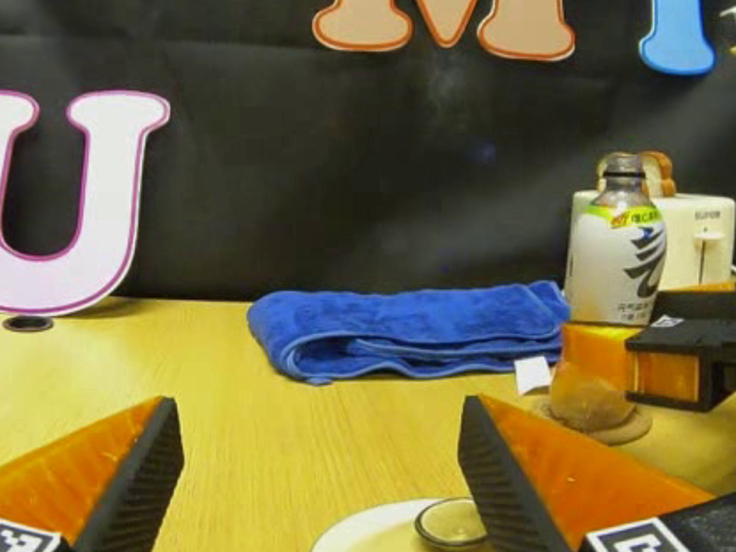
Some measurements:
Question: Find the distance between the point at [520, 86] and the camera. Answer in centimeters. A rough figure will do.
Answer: 68

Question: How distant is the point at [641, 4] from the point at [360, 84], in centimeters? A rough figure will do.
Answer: 45

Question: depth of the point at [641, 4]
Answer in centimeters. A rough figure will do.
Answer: 67

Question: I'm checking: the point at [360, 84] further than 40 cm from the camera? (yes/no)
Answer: yes

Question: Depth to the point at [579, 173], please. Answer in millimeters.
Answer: 739

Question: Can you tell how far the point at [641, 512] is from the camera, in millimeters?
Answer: 97

